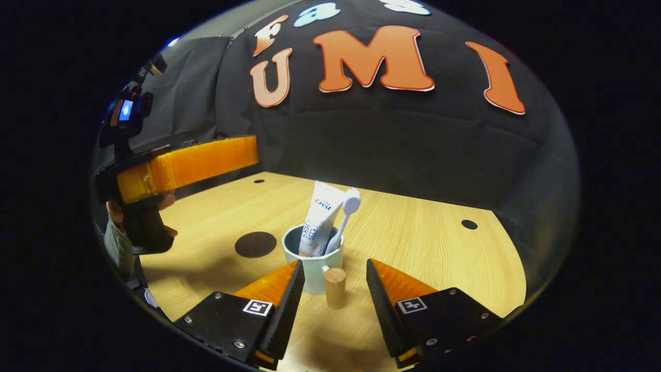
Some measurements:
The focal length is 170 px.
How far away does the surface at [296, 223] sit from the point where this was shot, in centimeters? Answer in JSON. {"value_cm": 41.5}
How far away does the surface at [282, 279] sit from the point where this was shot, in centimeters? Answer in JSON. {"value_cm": 10.4}
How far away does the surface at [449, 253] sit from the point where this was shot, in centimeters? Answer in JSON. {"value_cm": 25.9}
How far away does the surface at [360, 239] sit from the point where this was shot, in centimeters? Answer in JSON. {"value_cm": 34.9}
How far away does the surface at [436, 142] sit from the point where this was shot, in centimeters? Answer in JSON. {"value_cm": 41.2}
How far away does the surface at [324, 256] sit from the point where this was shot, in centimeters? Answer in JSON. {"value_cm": 17.7}
